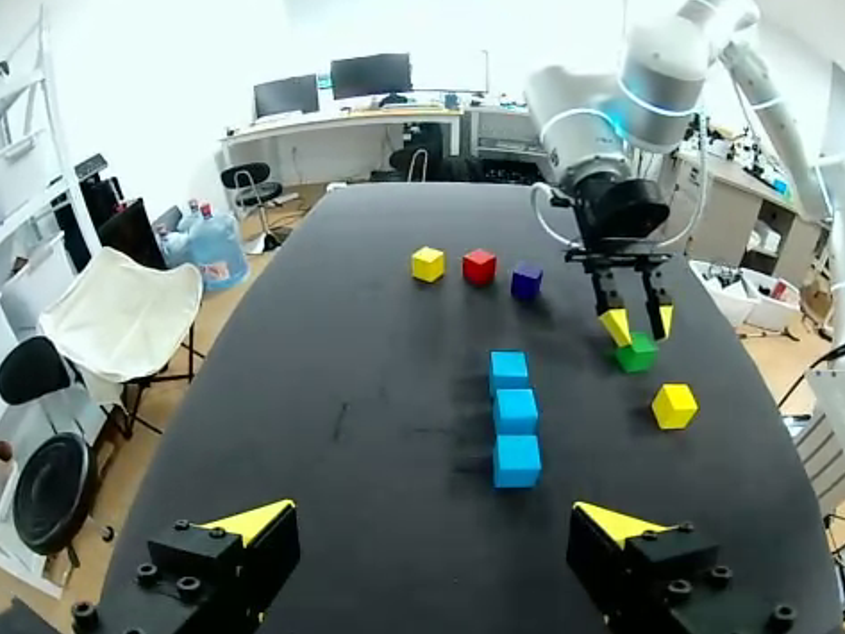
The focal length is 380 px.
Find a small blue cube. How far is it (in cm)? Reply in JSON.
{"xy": [515, 452], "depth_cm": 26.6}
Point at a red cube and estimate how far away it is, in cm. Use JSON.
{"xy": [479, 265], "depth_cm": 44.6}
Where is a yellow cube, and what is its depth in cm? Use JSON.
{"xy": [674, 406], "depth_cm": 28.6}
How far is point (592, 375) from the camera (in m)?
0.356
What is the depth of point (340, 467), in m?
0.294
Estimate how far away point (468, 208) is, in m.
0.650
